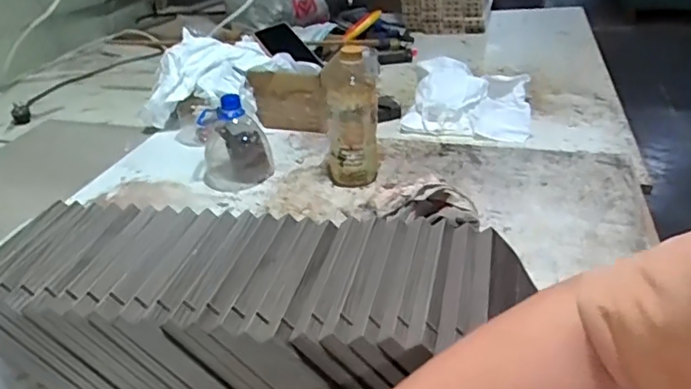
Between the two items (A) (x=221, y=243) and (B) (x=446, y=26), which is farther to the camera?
(B) (x=446, y=26)

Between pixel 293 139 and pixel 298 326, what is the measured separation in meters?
0.668

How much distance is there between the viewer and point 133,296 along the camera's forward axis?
433 millimetres

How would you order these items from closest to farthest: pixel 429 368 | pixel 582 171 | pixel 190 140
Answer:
pixel 429 368 → pixel 582 171 → pixel 190 140

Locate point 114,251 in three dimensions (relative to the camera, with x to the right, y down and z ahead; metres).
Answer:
(-0.206, 0.051, 0.494)

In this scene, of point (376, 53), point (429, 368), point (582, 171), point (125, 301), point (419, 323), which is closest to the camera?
point (429, 368)

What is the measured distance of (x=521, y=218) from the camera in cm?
75.4

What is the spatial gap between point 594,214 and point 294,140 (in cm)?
53.3

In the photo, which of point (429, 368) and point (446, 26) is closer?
point (429, 368)

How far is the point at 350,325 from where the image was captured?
397mm

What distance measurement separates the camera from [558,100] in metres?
1.080

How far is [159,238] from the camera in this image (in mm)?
500

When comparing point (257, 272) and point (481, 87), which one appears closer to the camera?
point (257, 272)

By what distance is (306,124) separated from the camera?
1064 mm

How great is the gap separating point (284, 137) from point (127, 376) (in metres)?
0.640

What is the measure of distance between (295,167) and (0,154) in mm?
576

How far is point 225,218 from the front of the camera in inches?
20.56

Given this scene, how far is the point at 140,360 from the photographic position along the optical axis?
0.439m

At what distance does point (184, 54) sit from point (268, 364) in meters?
0.787

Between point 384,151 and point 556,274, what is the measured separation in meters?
0.390

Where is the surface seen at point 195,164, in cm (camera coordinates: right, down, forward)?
(-25.9, -5.1, 95.4)

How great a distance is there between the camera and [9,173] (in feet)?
3.229

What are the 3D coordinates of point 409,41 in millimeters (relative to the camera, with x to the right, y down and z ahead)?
(181, -428, 1554)
